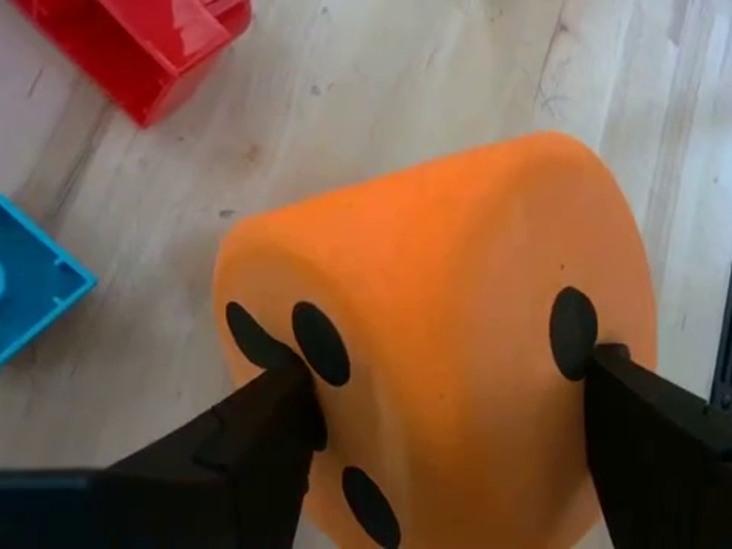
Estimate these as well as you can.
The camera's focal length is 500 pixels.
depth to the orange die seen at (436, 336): 6.7 centimeters.
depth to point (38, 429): 10.7 centimeters.
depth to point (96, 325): 11.2 centimeters.
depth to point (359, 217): 7.5 centimeters.
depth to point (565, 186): 8.0 centimeters.
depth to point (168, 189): 11.8 centimeters.
